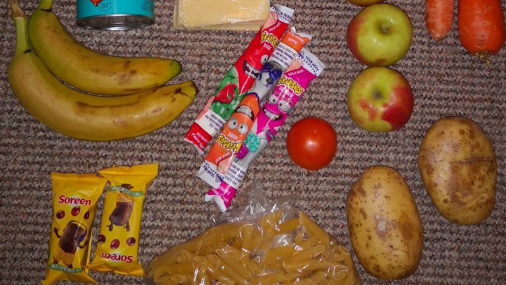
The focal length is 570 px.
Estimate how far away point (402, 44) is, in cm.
53.2
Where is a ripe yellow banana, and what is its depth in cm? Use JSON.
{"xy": [85, 105], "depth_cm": 52.5}
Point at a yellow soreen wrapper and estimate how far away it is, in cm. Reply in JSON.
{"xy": [122, 219], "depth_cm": 54.7}
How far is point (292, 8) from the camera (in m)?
0.58
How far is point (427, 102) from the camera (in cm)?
57.7
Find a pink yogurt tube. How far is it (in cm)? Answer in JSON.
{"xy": [267, 123], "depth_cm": 55.1}
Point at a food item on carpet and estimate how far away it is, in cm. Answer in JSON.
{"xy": [258, 254], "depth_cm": 52.9}
